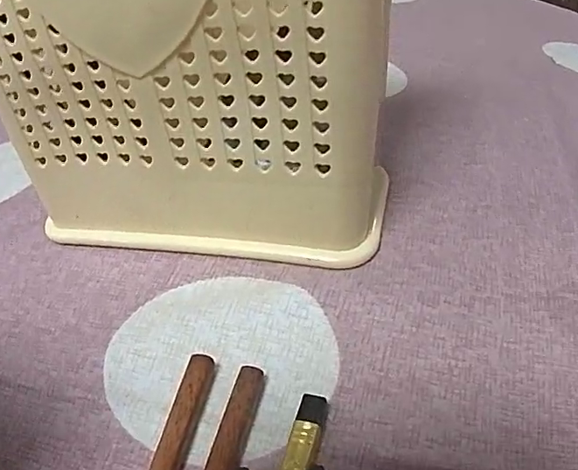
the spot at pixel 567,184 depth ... 0.212 metres
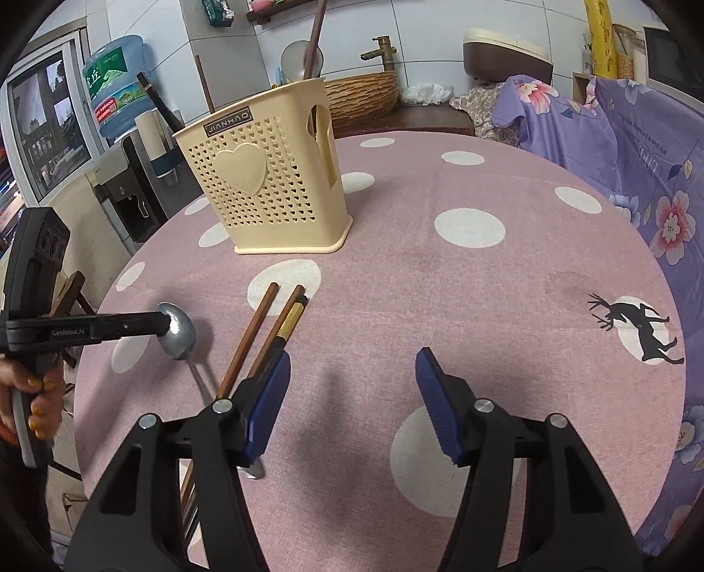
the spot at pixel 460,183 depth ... 0.305 metres
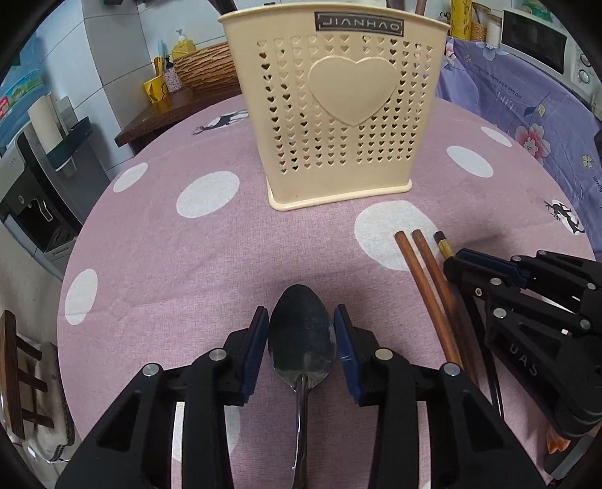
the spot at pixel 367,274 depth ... 0.148 metres
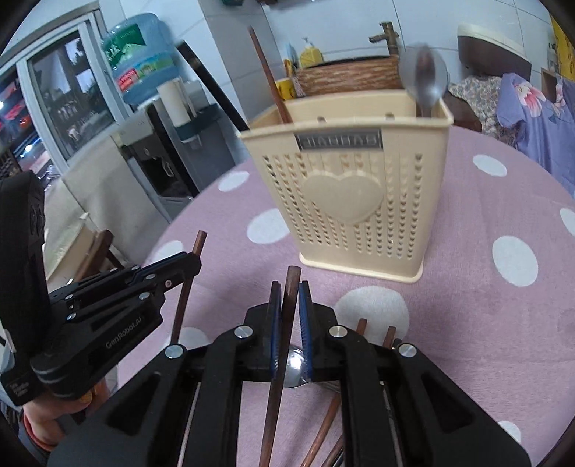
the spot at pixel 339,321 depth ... 0.188 metres
